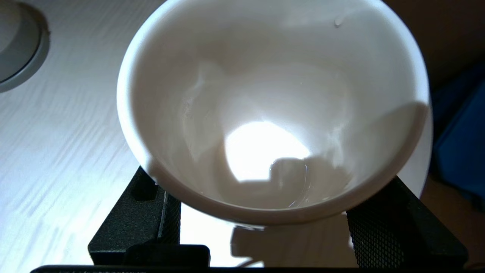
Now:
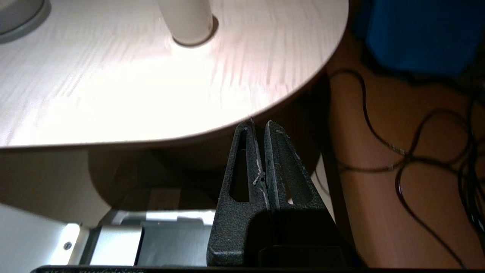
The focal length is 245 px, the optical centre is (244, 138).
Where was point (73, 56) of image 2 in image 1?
[52, 146]
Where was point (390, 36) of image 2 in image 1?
[471, 151]
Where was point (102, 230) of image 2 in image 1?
out of view
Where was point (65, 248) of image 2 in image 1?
out of view
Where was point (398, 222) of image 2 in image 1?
out of view
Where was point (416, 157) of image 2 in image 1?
out of view
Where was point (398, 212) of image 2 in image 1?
out of view
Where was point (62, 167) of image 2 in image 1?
hidden
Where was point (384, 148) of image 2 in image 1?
out of view
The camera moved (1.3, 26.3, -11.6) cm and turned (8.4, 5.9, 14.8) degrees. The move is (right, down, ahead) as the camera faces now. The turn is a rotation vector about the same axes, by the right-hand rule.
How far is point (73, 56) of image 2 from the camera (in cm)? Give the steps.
Same point in image 1: (52, 146)
Lens distortion: small
Without the rotation = (52, 146) rotated by (-8.4, -5.9, -14.8) degrees = (15, 244)
Disparity in y = 244 - 56 = 188 px
Pixels from centre = 244 - 138 = 106 px
Depth = (focal length * move down - pixels from centre * move ahead) / disparity = (245 * 26.3 - 106 * (-11.6)) / 188 = (6443.5 - (-1229.6)) / 188 = 7673.1 / 188 = 40.8 cm
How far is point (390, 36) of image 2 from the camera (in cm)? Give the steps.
Same point in image 1: (471, 151)
Lens distortion: small
Without the rotation = (471, 151) rotated by (-8.4, -5.9, -14.8) degrees = (429, 133)
Disparity in y = 133 - 36 = 97 px
Pixels from centre = 133 - 138 = -5 px
Depth = (focal length * move down - pixels from centre * move ahead) / disparity = (245 * 26.3 - (-5) * (-11.6)) / 97 = (6443.5 - 58) / 97 = 6385.5 / 97 = 65.8 cm
